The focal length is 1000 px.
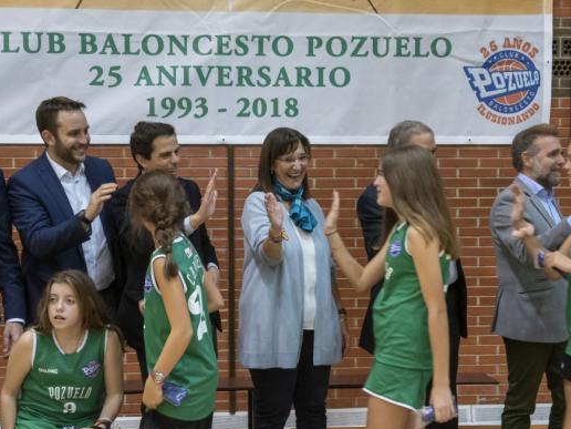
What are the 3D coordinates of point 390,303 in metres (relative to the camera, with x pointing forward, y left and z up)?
(3.83, -0.40, -0.34)

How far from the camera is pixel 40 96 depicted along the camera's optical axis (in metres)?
6.00

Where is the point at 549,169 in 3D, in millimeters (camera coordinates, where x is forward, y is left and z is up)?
(4807, -1274, 219)

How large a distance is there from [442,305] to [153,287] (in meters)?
1.11

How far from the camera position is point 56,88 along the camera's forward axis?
602 centimetres

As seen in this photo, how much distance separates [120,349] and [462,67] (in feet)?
10.1

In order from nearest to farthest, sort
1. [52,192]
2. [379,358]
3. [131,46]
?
[379,358] < [52,192] < [131,46]

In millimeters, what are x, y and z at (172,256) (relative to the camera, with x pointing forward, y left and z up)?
(3788, 431, -160)

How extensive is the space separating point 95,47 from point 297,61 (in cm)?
123

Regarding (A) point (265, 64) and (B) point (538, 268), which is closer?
(B) point (538, 268)

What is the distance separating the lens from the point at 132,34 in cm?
606

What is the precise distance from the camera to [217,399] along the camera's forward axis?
6.32 m

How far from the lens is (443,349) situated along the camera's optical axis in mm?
3674

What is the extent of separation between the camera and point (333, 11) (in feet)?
20.3

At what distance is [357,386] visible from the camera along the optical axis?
18.5 feet

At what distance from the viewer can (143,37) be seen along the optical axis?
6066 millimetres

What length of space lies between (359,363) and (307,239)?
6.23 ft

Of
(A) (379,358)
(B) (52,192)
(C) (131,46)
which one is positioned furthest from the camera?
(C) (131,46)

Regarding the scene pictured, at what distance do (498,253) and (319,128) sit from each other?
68.5 inches

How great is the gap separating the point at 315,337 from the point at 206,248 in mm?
678

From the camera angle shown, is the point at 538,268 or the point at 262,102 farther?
the point at 262,102

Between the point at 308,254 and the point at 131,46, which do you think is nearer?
the point at 308,254

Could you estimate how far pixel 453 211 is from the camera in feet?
21.1
